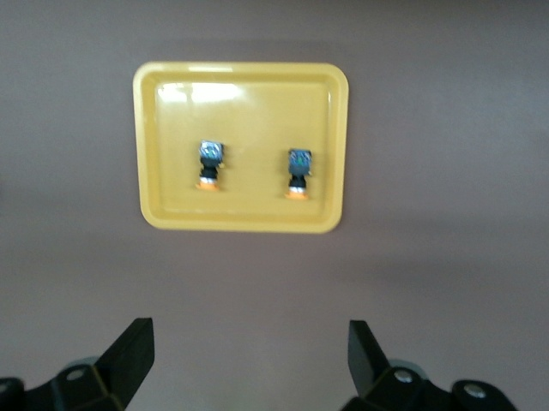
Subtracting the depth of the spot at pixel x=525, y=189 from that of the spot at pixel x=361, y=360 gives -0.42m.
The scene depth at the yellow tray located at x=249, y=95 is 0.54m.
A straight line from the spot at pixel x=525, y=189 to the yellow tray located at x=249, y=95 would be 0.48m long.
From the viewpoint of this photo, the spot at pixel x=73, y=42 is 0.53m away.
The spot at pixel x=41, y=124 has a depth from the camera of 0.56m.
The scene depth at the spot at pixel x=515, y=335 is 0.60m.
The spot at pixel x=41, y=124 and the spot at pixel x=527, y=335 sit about 0.94m from each other.
